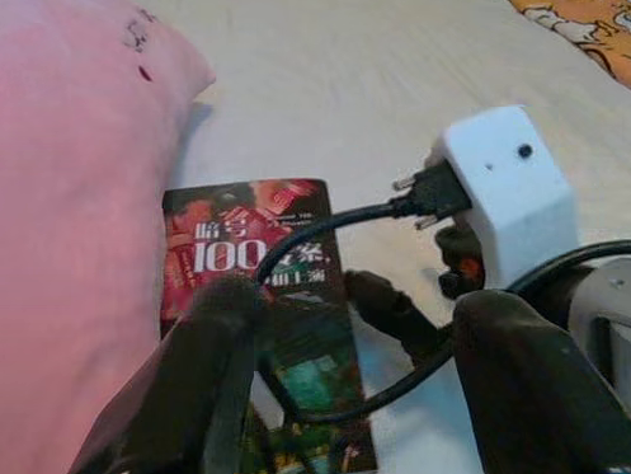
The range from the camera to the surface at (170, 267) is 27.8 cm.
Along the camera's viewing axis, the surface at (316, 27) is 68.2 cm out.
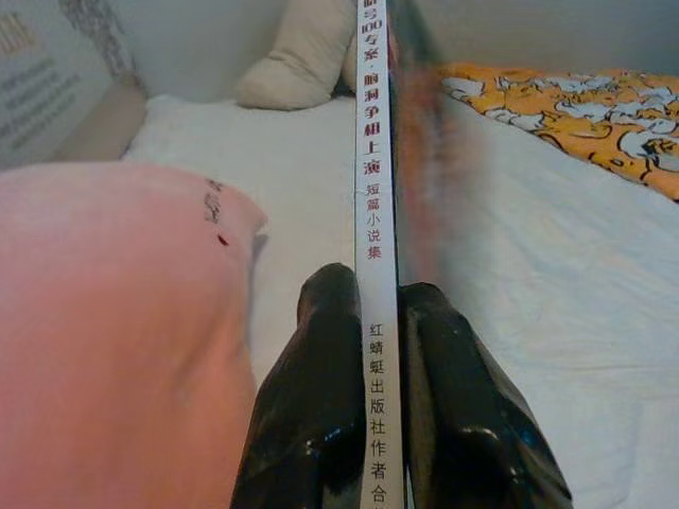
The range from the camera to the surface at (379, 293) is 8.8 cm.
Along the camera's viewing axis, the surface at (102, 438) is 16.8 cm out.
